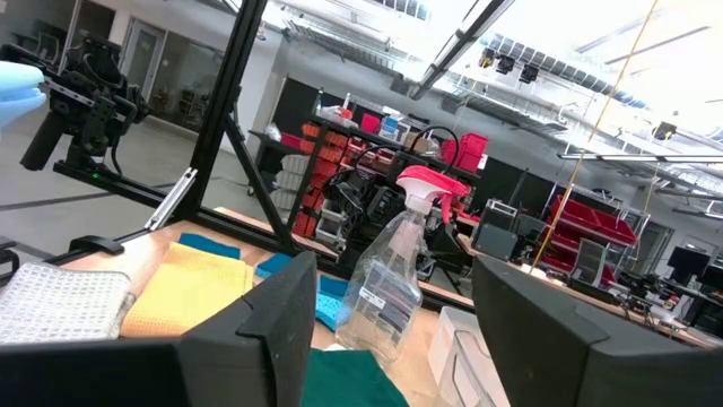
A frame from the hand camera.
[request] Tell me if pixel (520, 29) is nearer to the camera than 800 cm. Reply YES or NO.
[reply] YES
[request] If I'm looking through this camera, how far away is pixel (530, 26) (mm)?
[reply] Approximately 3324 mm.
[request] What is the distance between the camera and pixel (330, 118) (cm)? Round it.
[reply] It's roughly 268 cm from the lens.
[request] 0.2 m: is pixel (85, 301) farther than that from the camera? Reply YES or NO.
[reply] YES
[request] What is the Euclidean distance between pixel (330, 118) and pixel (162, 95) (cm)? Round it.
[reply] The distance is about 327 cm.
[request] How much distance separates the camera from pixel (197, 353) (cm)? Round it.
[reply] Approximately 4 cm.
